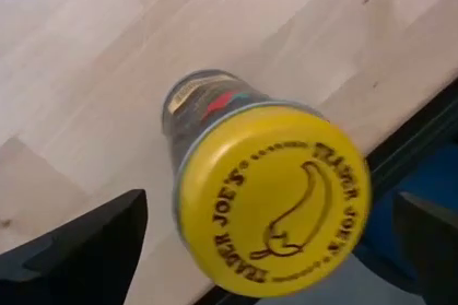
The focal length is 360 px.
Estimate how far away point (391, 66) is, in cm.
20.8
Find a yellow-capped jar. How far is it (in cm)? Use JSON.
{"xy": [272, 189], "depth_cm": 8.1}
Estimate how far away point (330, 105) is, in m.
0.208
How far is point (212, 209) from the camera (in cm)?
8.0
